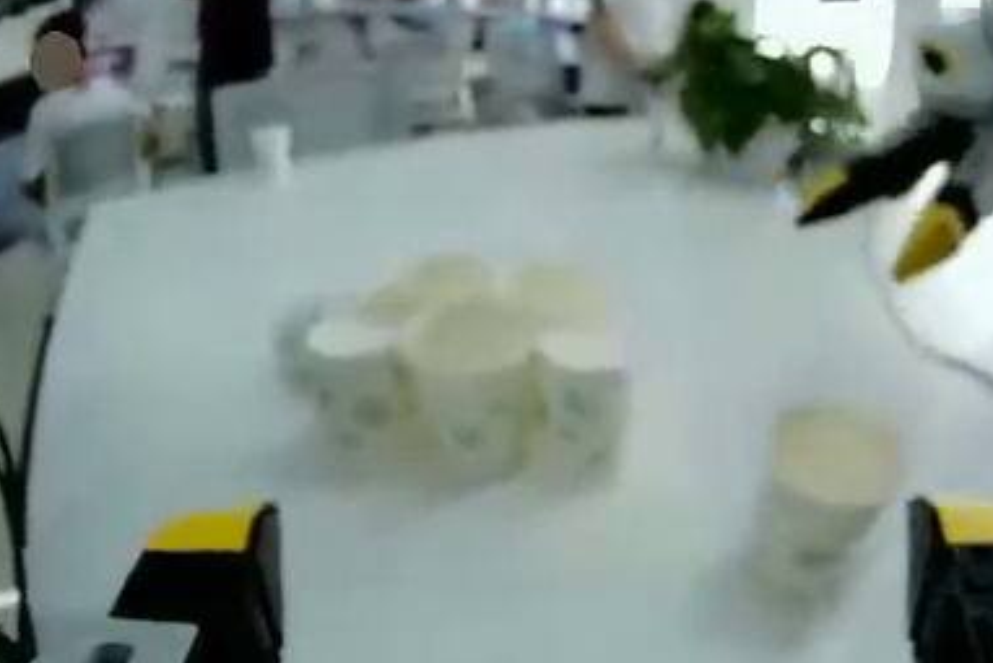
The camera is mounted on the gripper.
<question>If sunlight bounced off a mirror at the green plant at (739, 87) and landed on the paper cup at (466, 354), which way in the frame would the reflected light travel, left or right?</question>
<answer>Left</answer>
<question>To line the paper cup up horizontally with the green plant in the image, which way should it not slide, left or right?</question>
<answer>Left</answer>
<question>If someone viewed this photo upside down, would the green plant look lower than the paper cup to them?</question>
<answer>Yes</answer>
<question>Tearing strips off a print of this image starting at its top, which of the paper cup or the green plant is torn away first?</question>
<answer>The green plant</answer>
